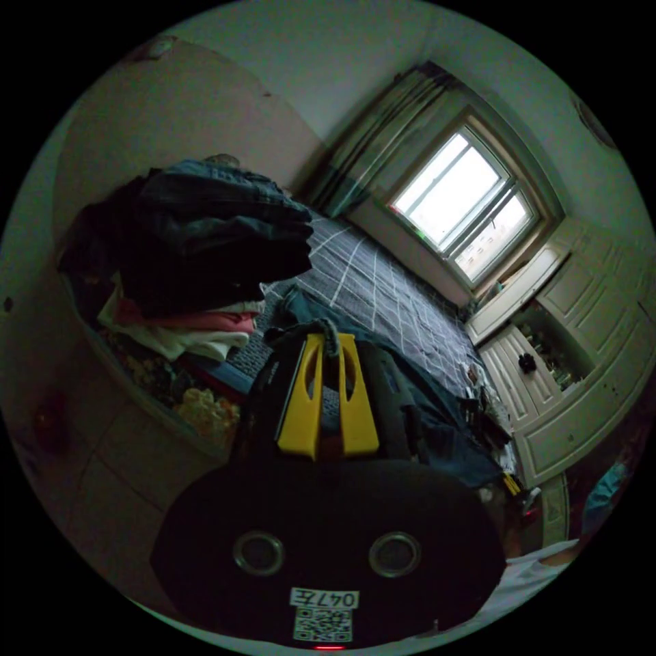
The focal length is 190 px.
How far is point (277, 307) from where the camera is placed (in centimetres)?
67.6

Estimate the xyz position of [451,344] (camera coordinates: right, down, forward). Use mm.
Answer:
(1307, 112, 1847)

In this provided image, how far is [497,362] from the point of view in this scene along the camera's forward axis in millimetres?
1919

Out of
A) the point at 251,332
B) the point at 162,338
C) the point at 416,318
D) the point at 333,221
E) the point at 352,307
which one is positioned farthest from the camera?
the point at 333,221

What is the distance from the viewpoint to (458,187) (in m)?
2.154

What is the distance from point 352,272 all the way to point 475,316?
251.6 centimetres

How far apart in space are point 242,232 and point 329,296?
66.5 centimetres

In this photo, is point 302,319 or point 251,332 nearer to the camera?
point 251,332

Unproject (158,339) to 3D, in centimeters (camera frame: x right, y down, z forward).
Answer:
(-38.6, 1.1, 33.4)

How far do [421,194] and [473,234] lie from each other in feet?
3.460

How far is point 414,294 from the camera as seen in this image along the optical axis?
210.6 centimetres

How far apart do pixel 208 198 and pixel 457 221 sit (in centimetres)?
365.8

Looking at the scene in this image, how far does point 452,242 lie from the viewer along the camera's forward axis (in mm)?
2543

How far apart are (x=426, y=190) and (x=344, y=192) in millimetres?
1508

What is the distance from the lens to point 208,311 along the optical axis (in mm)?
406

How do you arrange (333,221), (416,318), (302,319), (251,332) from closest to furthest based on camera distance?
(251,332), (302,319), (416,318), (333,221)

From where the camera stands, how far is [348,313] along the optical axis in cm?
95.1

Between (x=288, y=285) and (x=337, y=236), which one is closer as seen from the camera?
(x=288, y=285)

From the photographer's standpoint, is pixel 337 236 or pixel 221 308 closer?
pixel 221 308

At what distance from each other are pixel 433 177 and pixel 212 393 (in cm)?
365.1

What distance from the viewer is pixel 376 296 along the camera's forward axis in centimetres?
133.4

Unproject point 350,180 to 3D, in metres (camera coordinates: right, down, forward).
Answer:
(0.248, -1.806, 1.853)

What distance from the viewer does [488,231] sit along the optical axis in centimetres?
230.5
